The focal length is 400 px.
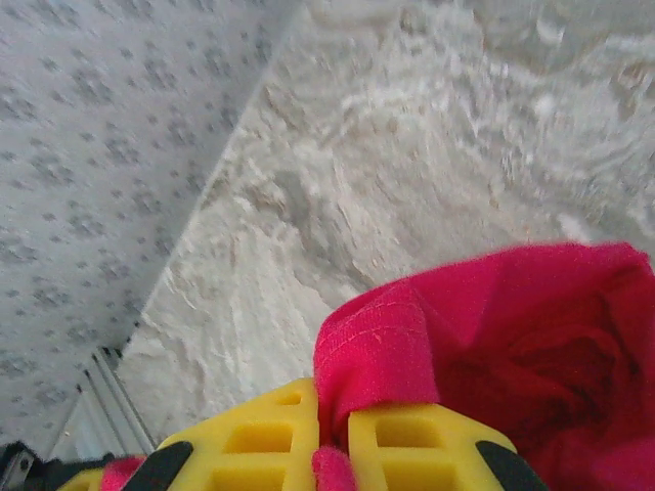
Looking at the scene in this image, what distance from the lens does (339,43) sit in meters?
0.485

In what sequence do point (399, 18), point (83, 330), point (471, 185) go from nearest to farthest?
point (471, 185) < point (399, 18) < point (83, 330)

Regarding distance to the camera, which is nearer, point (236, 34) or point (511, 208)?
point (511, 208)

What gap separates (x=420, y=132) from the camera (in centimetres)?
39.1

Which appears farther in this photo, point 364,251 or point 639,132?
point 364,251

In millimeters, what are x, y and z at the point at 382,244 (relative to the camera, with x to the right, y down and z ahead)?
(51, -1, 387)

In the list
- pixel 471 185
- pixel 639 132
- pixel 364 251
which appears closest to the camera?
pixel 639 132

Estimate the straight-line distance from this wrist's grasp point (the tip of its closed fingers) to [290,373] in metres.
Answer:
0.337

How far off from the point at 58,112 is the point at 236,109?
0.807 feet

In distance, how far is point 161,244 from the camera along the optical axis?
64.7 centimetres

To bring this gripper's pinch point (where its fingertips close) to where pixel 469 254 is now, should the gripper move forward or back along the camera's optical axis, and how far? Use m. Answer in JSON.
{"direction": "forward", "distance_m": 0.244}

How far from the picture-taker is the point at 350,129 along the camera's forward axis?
44.3 centimetres

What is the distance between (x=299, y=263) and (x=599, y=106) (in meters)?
0.304

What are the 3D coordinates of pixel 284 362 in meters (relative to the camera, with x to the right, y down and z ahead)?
(-0.047, 0.123, 0.421)

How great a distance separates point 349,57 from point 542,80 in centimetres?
22.2

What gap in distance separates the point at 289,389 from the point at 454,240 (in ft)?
0.953

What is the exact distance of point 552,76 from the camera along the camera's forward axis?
0.331 metres

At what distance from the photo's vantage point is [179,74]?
1.805 ft

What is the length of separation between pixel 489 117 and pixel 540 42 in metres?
0.075

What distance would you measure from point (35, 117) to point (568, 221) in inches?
22.10

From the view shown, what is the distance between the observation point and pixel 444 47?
39.7 centimetres

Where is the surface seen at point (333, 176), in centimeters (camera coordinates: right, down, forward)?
(0.5, -7.7, 44.2)

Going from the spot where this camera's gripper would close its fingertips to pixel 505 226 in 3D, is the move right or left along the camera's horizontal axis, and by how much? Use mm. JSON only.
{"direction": "right", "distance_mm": 143}

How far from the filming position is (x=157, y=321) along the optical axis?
56.6 centimetres

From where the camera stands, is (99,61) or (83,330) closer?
(99,61)

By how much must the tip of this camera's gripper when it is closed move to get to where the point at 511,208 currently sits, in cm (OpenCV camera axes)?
(14.8, -6.6, 23.3)

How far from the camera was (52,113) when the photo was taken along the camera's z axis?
0.469m
